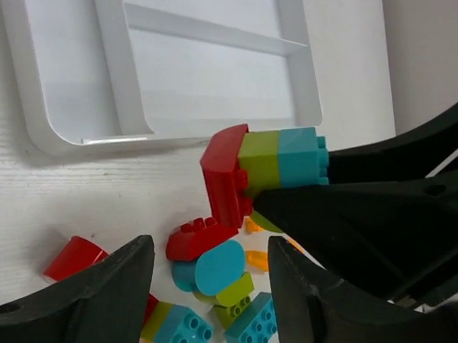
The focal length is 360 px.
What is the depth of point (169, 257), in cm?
31.0
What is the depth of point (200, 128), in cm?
34.6
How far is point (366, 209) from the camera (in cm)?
16.9
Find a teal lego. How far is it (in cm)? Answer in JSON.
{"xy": [252, 329], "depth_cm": 32.7}
